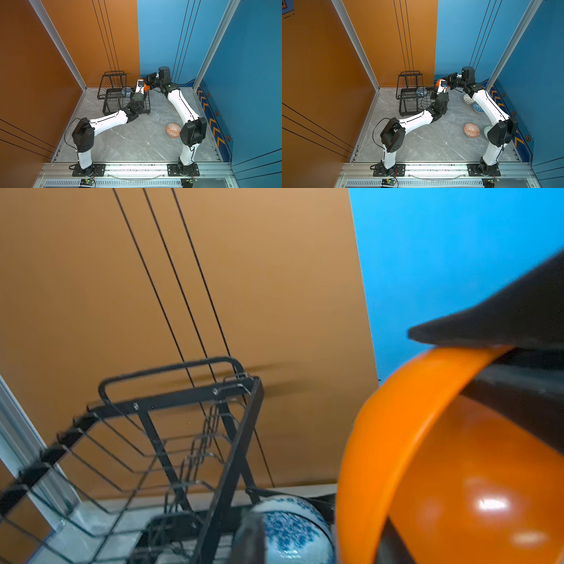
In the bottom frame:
jaw tips to the rack seen at (171, 404) forward along the approach axis:
0.247m
sideways alignment to the orange bowl seen at (477, 515):
right by 0.067m
the blue-flowered bowl seen at (292, 541) distance (gripper tips):
0.349m
